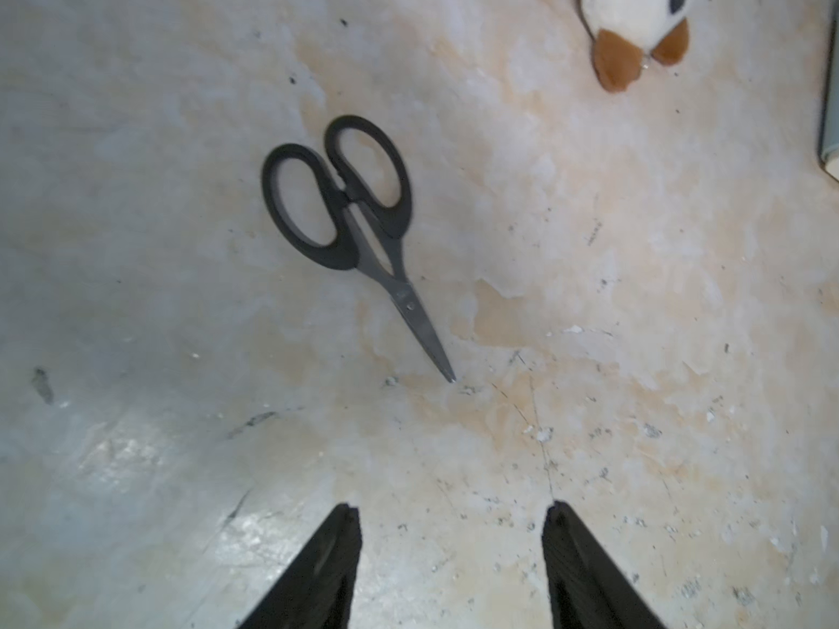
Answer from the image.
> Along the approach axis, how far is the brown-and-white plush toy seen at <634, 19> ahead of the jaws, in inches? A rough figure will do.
7
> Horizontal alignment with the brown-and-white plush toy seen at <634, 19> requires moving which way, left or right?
right
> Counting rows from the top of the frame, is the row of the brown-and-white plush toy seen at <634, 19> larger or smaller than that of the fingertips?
smaller
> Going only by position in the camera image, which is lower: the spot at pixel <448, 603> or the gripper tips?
the spot at pixel <448, 603>
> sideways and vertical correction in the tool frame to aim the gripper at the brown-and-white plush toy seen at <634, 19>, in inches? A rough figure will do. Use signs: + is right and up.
4, 5
